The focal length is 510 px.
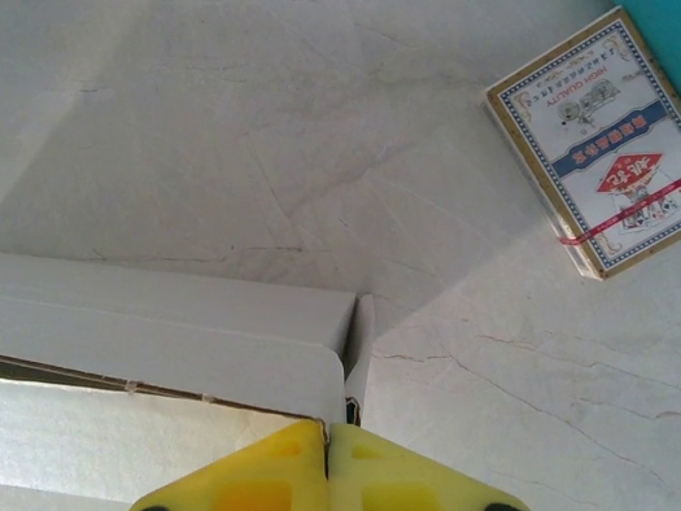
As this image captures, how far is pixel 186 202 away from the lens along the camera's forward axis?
23.5 cm

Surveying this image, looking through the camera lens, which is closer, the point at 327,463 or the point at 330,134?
the point at 327,463

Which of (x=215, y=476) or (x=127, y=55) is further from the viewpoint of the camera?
(x=127, y=55)

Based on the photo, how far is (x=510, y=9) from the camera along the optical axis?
8.54 inches

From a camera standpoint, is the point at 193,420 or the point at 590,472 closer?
the point at 193,420

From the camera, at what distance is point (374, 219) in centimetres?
22.8

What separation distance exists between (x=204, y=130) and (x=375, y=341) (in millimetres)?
124

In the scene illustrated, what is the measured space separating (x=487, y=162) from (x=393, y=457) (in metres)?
0.170

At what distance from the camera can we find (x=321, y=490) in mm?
67

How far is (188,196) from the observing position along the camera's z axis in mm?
235

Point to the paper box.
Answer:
[142,323]

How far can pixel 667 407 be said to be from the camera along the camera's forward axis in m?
0.222

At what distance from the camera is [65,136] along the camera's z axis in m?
0.238

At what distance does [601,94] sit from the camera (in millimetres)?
198

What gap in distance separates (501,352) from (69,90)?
23.4cm

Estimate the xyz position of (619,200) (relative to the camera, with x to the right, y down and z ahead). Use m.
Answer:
(0.107, -0.021, 0.201)

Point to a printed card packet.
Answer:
(609,142)

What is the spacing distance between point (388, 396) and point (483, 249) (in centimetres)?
7.8

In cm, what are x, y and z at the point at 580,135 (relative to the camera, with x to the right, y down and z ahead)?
(9.2, -4.6, 20.0)
